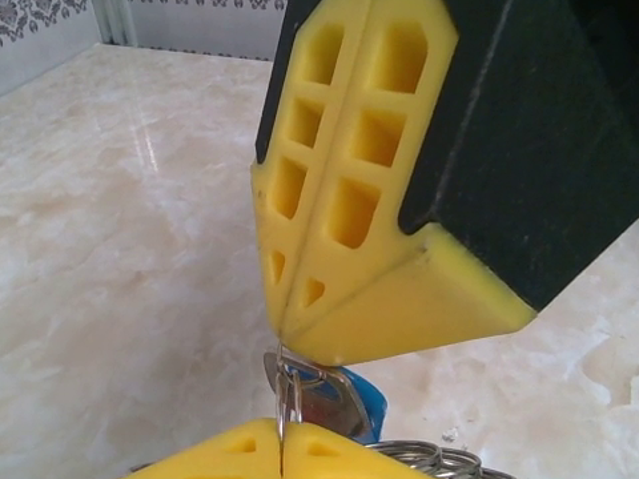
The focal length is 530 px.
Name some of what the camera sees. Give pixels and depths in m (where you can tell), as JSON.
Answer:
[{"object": "blue tag", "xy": [350, 399]}, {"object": "table", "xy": [21, 269], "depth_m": 0.351}]

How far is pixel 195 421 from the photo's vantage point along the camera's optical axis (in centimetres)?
26.1

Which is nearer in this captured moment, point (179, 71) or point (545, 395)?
point (545, 395)

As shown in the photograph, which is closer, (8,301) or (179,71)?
(8,301)

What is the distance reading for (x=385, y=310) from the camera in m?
0.08

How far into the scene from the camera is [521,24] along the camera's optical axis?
0.07 metres

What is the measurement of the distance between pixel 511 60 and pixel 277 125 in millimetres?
47

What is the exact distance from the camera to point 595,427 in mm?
258

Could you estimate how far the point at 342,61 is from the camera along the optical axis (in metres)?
0.09

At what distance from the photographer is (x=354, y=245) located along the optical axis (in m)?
0.09

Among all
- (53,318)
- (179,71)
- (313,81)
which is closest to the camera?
(313,81)

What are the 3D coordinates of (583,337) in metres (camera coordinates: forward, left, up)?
(0.303, -0.148, -0.055)

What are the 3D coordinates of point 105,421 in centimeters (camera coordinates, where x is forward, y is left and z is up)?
(25.9, 11.1, -9.4)

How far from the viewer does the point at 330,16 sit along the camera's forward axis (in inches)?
3.60

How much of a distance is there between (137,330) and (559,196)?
27.7 centimetres

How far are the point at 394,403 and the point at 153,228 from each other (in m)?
0.22

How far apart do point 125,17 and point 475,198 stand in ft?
2.71

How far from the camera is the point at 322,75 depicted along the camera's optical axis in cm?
9.8
